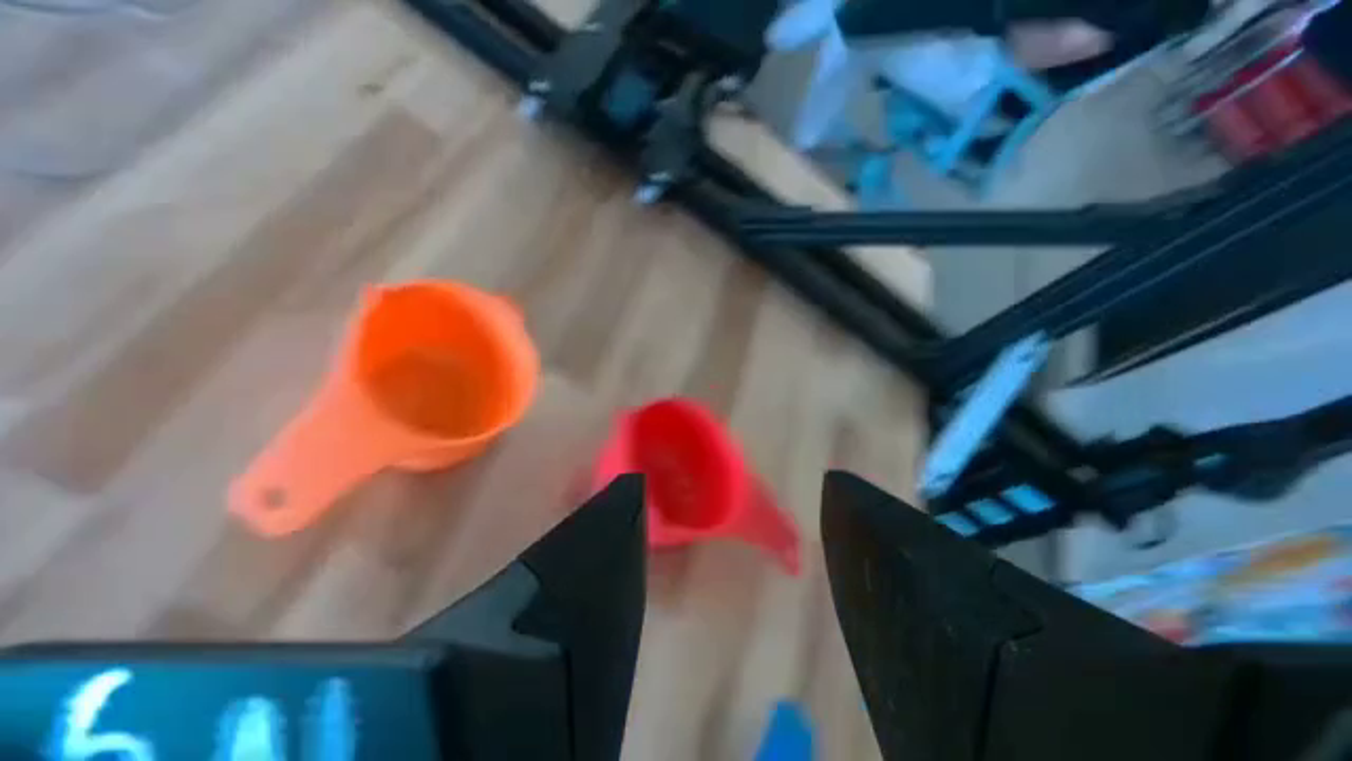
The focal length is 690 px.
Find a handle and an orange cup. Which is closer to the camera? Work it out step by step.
Handle: at (330, 451), depth ≈ 27.6 cm
Orange cup: at (429, 381), depth ≈ 36.4 cm
Depths: 27.6 < 36.4
Answer: handle
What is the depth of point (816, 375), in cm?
55.4
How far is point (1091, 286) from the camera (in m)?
0.511
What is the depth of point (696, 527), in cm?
37.6
